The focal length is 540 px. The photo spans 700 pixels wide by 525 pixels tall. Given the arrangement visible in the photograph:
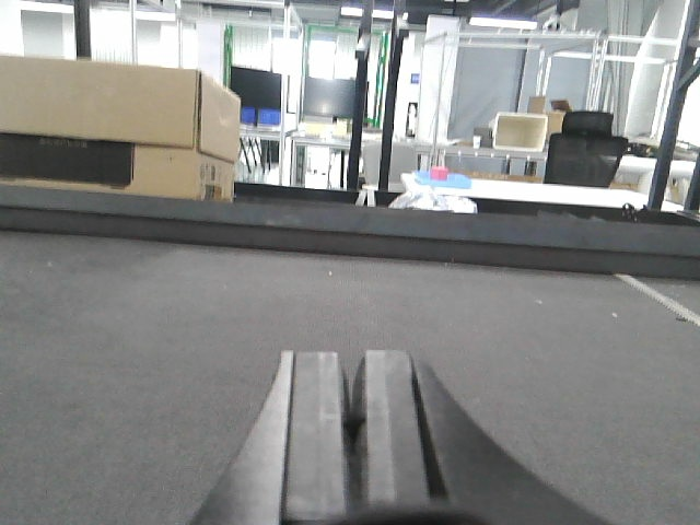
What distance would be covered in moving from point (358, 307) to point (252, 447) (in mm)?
616

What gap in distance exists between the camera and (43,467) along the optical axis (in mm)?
371

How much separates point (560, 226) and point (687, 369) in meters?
0.42

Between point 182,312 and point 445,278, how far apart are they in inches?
15.56

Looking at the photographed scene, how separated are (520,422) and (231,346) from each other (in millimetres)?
294

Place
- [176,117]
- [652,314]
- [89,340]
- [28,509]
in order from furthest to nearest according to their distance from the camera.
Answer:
1. [176,117]
2. [652,314]
3. [89,340]
4. [28,509]

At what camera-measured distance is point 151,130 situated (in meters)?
0.93

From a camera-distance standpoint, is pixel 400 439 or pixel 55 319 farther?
pixel 55 319

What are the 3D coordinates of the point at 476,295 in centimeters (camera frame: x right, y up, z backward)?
(18.3, -7.1, -76.5)

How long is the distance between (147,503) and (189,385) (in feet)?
0.50

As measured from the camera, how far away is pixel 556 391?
50.7 centimetres

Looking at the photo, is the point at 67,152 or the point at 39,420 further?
the point at 67,152

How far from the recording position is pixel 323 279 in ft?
2.65

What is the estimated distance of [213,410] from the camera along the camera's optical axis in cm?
44.8

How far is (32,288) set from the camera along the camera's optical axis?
72.0 cm

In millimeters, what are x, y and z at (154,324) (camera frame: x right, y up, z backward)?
(-217, -89, -621)

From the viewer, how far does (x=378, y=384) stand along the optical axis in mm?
100

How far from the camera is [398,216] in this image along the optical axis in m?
0.93

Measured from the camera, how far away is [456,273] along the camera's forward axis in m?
0.86

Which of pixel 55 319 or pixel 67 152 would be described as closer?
pixel 55 319

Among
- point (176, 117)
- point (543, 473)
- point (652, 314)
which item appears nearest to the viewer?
point (543, 473)

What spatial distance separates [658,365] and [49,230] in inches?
36.72

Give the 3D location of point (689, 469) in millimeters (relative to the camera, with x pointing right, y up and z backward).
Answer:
(252, -164, -399)
